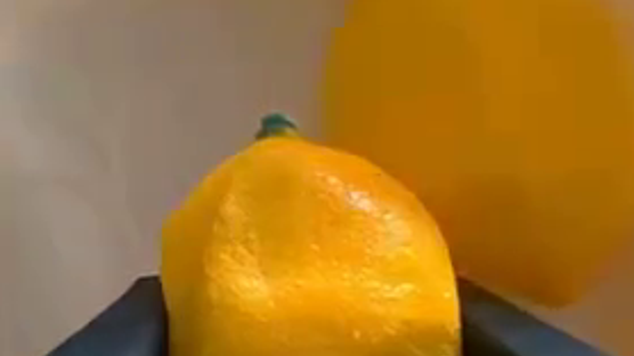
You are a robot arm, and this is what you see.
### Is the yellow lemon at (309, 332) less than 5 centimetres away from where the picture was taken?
no

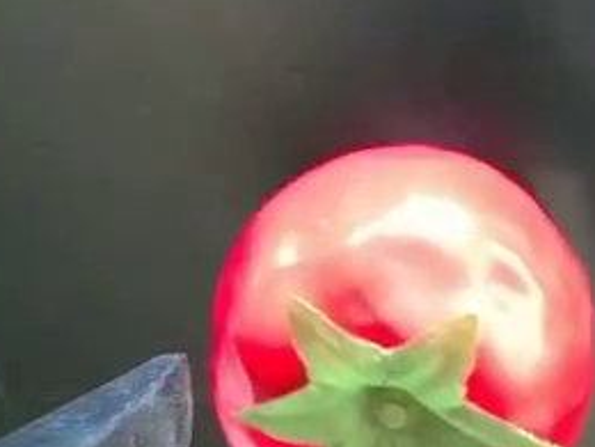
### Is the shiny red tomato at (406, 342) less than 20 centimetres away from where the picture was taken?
yes

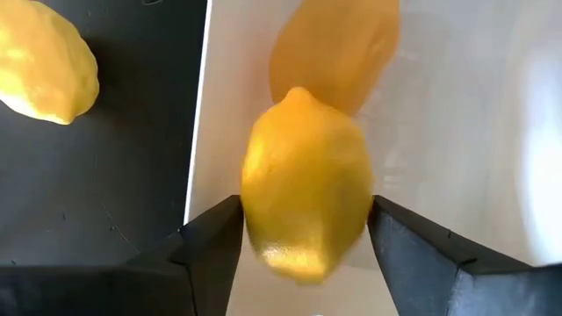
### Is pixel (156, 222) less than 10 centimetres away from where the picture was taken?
no

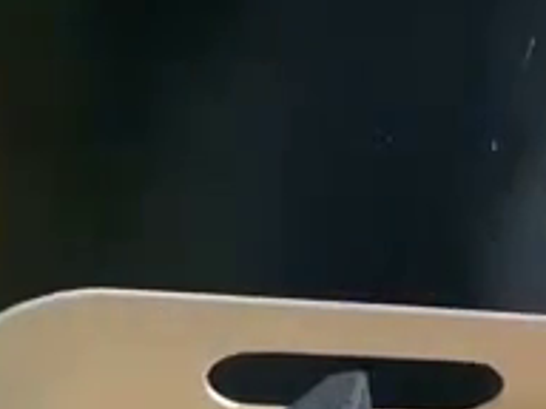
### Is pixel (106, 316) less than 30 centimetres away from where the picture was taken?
yes

